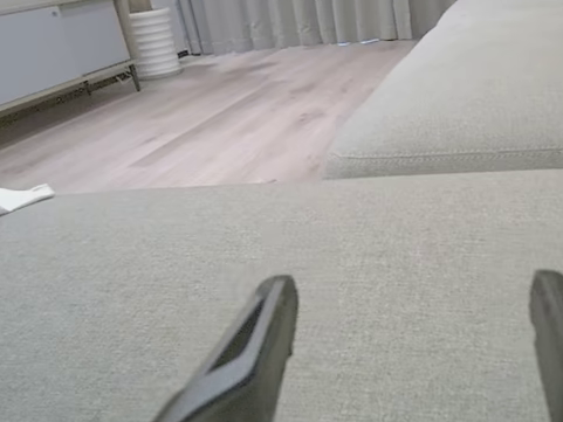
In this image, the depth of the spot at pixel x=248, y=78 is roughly 312 centimetres.
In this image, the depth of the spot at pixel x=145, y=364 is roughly 30 centimetres.
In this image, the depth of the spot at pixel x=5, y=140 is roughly 272 centimetres.
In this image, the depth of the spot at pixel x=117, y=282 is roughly 38 centimetres.
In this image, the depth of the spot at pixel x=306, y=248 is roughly 37 centimetres.
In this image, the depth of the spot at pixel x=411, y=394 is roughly 24 centimetres.
